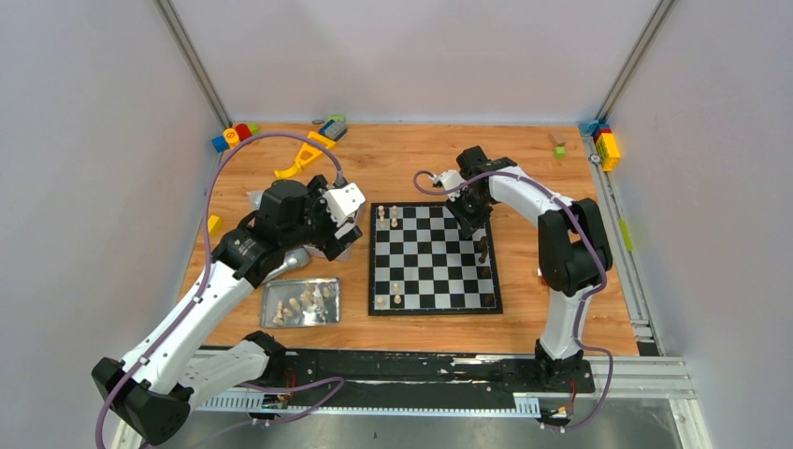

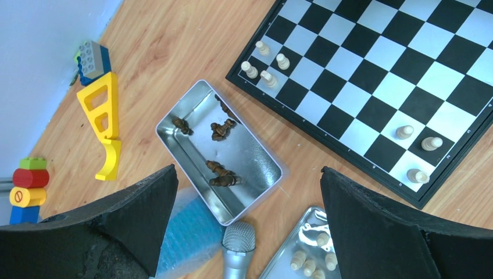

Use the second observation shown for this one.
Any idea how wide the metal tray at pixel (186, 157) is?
4.6 inches

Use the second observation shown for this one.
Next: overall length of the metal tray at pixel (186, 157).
7.7 inches

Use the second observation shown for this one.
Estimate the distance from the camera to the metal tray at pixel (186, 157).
16.2 inches

